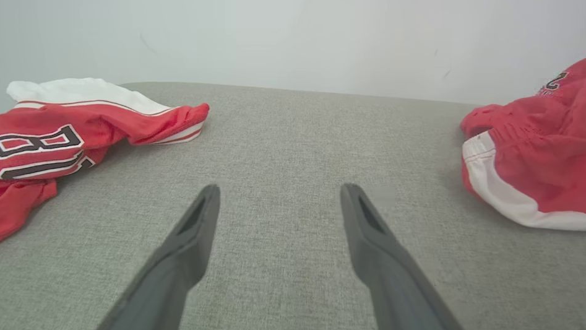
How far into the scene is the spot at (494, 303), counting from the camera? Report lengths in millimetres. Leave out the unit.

179

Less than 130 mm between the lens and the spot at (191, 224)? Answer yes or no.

Yes.

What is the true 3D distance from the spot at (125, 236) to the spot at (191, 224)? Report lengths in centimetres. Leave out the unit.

14.8

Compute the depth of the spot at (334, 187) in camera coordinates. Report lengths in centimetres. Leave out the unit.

25.0

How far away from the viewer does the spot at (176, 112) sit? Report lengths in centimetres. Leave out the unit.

30.4

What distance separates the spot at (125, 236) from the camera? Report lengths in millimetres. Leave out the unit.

202

